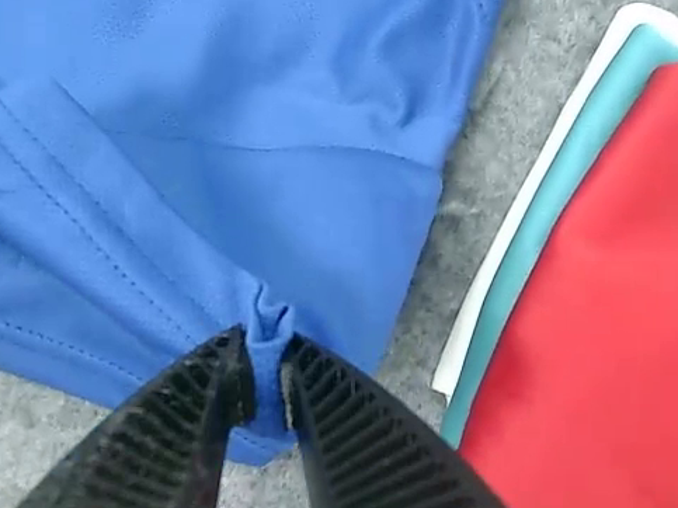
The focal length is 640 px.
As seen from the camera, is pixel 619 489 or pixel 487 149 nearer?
pixel 619 489

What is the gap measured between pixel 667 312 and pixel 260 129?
0.123 meters

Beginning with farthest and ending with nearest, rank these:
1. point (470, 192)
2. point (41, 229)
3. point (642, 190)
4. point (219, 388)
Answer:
point (470, 192) → point (642, 190) → point (41, 229) → point (219, 388)

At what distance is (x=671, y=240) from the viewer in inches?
7.05

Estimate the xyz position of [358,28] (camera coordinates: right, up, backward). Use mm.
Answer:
(6, 66, -188)

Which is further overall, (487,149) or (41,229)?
(487,149)

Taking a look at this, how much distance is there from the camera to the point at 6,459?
18.8cm

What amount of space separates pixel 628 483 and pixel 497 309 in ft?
0.187

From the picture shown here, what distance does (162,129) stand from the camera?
0.180m

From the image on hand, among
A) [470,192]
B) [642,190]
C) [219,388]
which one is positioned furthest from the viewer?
[470,192]

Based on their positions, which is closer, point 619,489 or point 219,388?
point 219,388

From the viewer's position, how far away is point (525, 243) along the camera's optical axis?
0.618 feet

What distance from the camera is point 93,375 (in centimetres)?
16.9

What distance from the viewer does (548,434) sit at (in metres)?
0.171

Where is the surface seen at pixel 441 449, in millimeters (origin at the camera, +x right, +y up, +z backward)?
(16, -30, -98)

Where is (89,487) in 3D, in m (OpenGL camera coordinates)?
(-0.035, -0.033, -0.087)

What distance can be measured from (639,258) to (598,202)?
1.9cm

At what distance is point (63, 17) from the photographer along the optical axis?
0.176 metres

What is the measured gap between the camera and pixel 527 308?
0.169 metres

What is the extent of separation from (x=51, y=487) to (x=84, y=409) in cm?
11.1

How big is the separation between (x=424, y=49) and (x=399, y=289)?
0.235ft

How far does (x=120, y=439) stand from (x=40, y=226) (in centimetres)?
8.1

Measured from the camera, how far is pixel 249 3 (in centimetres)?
18.3
